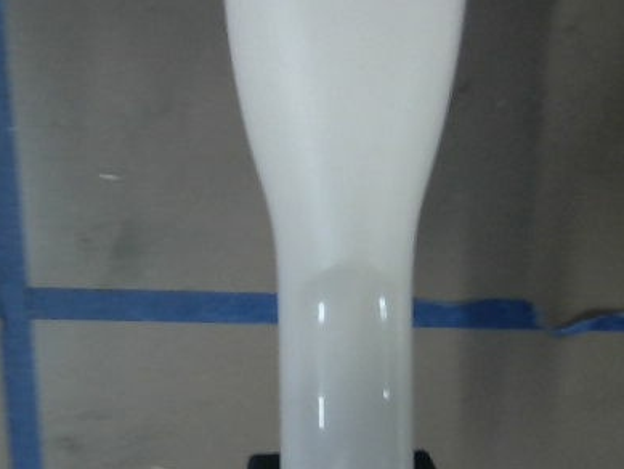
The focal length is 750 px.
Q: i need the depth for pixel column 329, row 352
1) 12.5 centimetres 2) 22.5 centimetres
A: 1)
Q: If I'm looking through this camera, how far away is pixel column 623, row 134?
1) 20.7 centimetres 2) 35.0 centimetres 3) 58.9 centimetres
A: 1)
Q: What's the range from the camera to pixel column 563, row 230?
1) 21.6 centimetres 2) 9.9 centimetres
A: 1)
